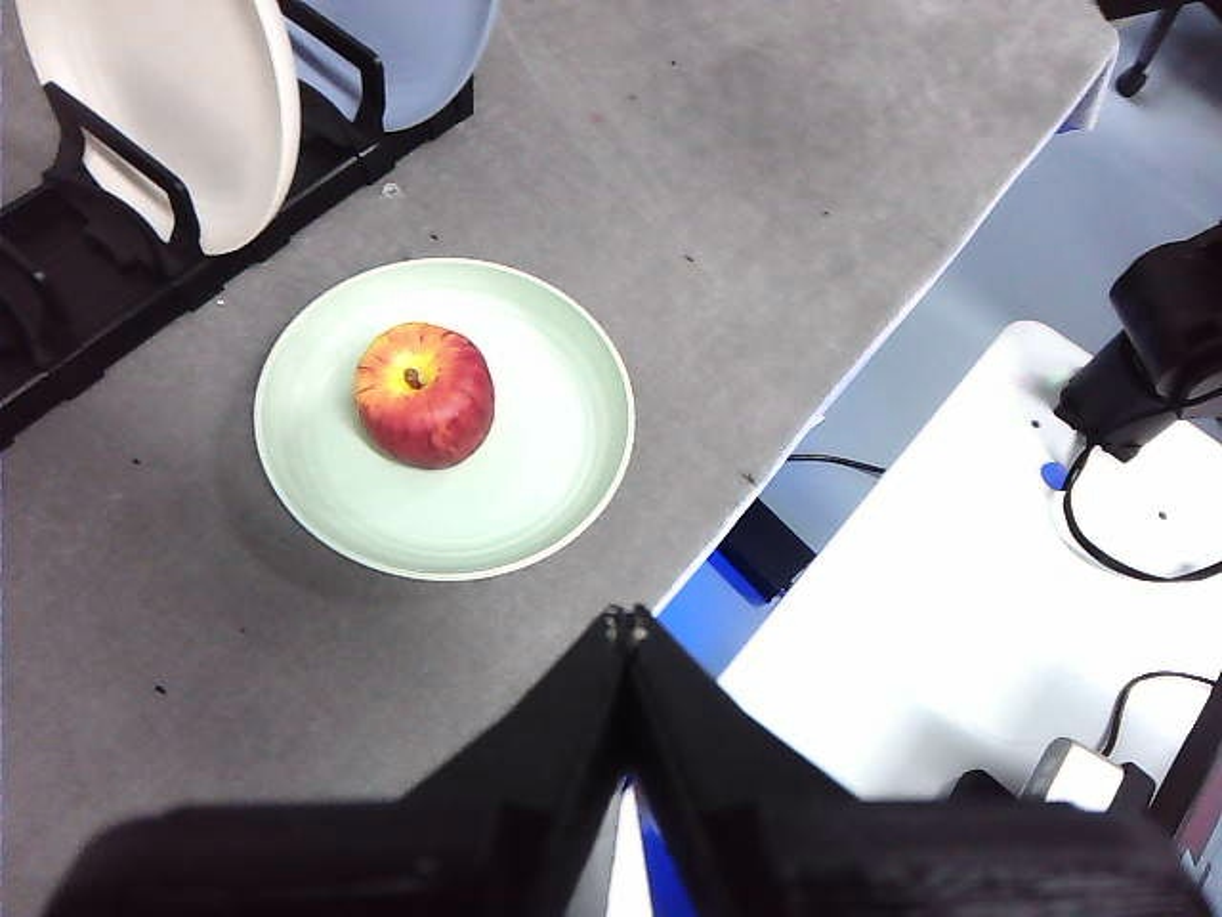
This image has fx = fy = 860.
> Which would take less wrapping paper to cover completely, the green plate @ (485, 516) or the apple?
the apple
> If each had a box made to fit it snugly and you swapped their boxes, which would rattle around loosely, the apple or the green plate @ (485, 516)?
the apple
